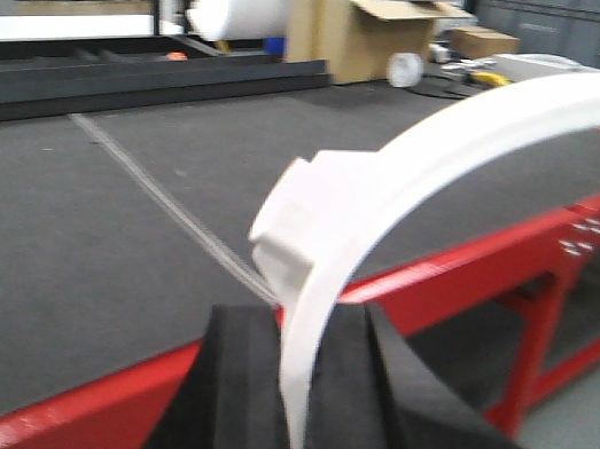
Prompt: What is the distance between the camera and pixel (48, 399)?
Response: Around 55.3 cm

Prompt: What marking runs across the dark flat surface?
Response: A pale grey straight line

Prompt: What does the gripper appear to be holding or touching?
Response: A curved white strip

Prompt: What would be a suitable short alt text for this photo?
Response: Curved white strip in front of a red-framed dark table

